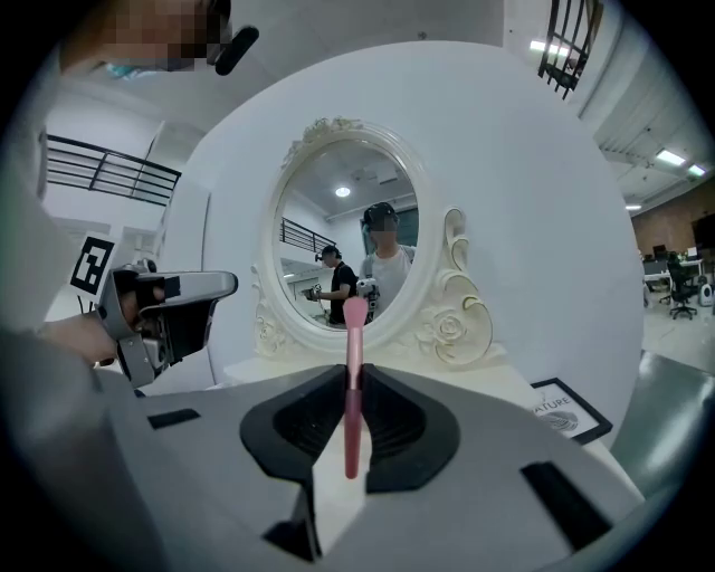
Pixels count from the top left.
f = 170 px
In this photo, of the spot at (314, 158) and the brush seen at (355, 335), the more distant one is the spot at (314, 158).
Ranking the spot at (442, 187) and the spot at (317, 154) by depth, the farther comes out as the spot at (317, 154).
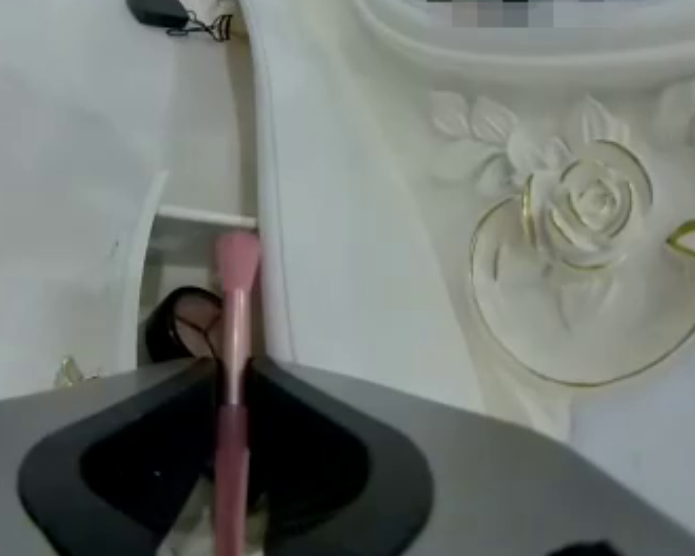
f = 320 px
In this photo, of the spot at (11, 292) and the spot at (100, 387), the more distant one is the spot at (11, 292).
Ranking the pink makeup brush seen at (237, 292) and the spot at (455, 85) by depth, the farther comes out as the spot at (455, 85).
